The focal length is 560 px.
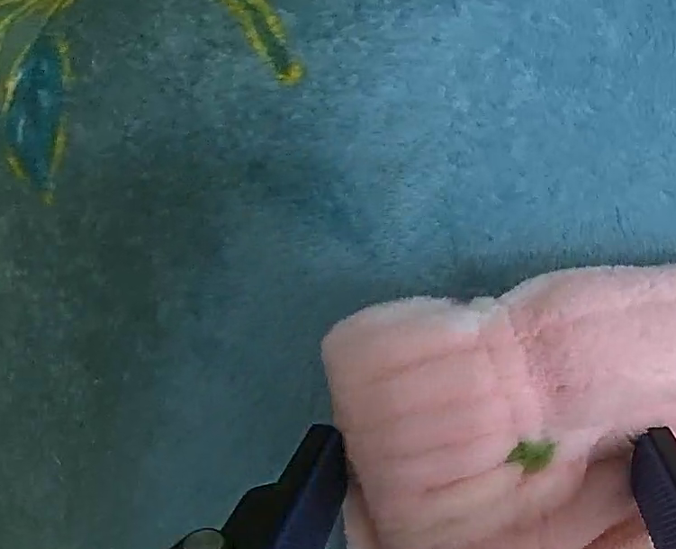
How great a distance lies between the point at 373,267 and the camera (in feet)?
0.422

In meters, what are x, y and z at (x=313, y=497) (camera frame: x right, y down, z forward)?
(-0.006, 0.042, 0.101)

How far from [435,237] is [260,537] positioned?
7.4 centimetres

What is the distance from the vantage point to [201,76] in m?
0.139

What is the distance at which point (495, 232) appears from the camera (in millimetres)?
120

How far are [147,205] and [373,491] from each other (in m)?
0.095

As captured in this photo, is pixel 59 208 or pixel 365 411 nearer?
pixel 365 411

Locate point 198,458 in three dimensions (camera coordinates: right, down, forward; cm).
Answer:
(-4.2, 5.2, 15.1)

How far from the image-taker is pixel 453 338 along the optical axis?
0.106 meters

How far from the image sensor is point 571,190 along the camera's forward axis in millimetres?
113

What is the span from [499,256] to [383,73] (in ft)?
0.166

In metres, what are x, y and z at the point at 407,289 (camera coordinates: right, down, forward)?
(0.016, 0.003, 0.127)

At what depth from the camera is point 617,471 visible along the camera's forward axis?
3.97 inches

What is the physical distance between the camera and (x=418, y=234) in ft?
0.410

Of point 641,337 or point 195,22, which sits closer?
point 641,337

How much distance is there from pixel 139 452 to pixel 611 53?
0.557 ft

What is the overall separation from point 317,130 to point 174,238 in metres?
0.049

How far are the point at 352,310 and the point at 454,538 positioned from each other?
5.7 cm

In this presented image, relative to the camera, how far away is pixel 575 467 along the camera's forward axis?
0.330ft

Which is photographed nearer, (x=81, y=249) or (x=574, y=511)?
(x=574, y=511)

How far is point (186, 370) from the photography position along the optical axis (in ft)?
0.486
